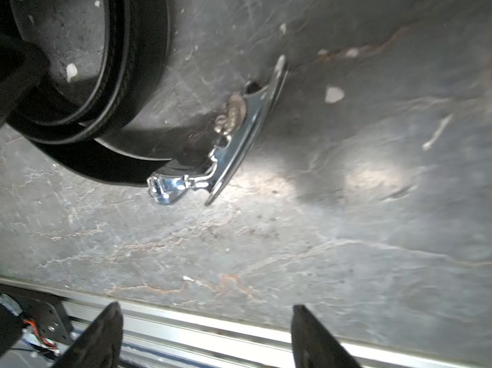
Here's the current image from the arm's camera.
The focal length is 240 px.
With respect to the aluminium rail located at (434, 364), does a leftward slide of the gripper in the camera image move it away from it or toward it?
away from it
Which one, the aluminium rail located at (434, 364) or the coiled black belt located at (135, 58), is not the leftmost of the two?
the aluminium rail
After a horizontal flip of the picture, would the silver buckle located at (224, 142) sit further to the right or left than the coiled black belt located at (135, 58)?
left
